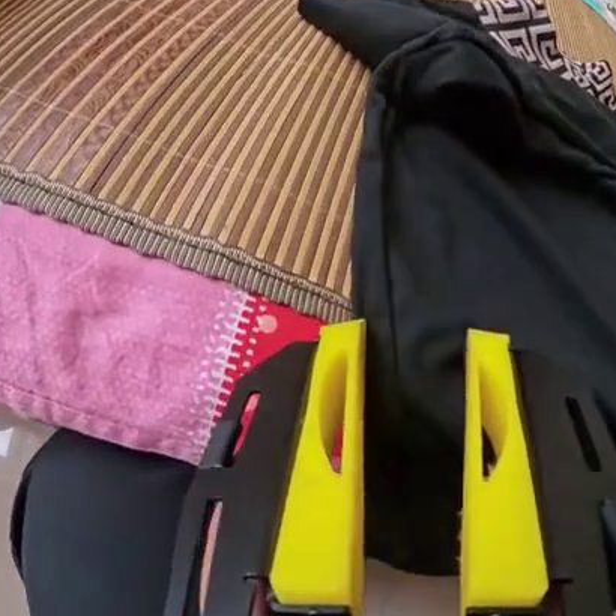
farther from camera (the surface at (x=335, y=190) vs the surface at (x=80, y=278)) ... surface at (x=335, y=190)
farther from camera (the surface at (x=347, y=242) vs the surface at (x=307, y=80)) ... surface at (x=307, y=80)
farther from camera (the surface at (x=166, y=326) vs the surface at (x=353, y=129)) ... surface at (x=353, y=129)
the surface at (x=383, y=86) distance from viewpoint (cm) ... 21.1
